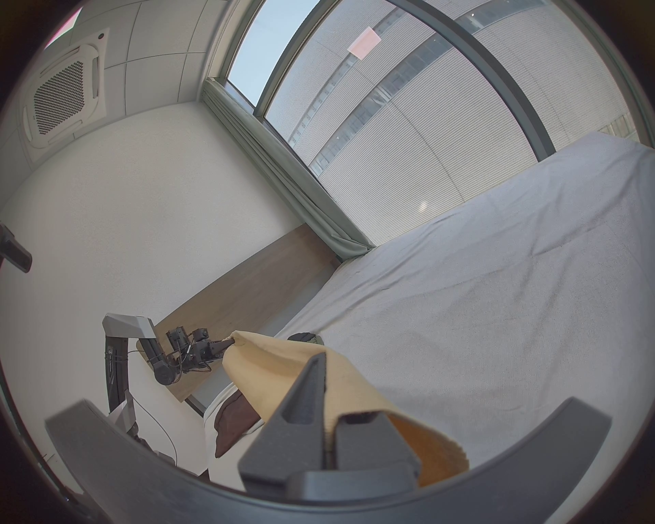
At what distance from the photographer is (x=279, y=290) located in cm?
115.7

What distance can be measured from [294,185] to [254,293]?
0.864 m

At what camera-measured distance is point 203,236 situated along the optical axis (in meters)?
1.031

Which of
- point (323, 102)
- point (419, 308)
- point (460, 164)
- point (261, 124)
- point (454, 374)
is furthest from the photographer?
point (261, 124)

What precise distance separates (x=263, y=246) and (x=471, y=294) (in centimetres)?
123.6

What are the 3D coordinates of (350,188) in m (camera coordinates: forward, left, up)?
(1.265, -0.179, 0.555)

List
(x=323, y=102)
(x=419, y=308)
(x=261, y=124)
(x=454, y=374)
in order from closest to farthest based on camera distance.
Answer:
(x=454, y=374)
(x=419, y=308)
(x=323, y=102)
(x=261, y=124)

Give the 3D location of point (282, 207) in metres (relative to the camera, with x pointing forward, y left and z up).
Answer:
(1.479, 0.380, 0.477)

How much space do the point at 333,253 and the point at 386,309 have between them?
104.6 cm

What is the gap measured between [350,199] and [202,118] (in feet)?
5.926

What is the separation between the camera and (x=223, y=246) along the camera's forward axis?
1.089 metres

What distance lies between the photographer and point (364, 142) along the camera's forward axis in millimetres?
1039

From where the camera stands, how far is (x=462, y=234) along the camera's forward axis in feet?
1.820

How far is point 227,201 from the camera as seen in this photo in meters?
1.209

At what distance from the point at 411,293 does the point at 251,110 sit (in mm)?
2025

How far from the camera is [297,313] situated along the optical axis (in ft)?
3.862

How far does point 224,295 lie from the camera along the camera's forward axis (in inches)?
37.40

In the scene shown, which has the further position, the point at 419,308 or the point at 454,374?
the point at 419,308

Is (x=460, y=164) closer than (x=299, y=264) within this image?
Yes

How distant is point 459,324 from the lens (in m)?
0.286

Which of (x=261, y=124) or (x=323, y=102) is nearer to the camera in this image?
(x=323, y=102)

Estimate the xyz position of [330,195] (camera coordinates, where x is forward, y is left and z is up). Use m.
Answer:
(1.377, -0.027, 0.541)

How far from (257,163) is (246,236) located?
0.705 m
